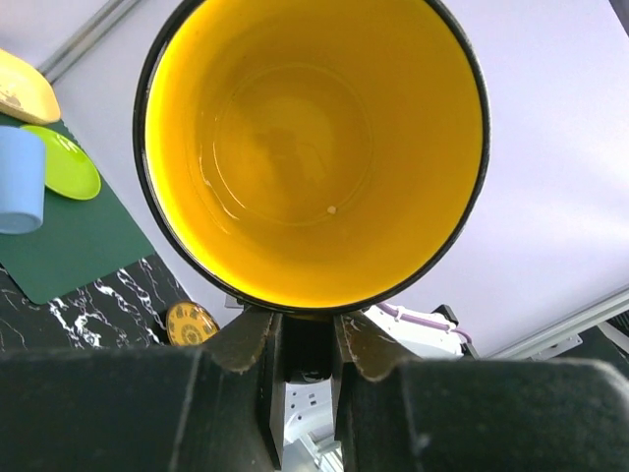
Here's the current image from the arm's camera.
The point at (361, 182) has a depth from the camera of 15.0 centimeters.
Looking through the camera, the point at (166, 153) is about 10.4 centimeters away.
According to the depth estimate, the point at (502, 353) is 80.9 centimeters from the camera.
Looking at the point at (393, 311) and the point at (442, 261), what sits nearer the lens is the point at (393, 311).
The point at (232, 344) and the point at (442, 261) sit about 76.4 centimeters from each other.
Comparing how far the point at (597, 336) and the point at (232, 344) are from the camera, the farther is the point at (597, 336).
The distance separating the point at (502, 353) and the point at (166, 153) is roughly 87.2 centimeters.
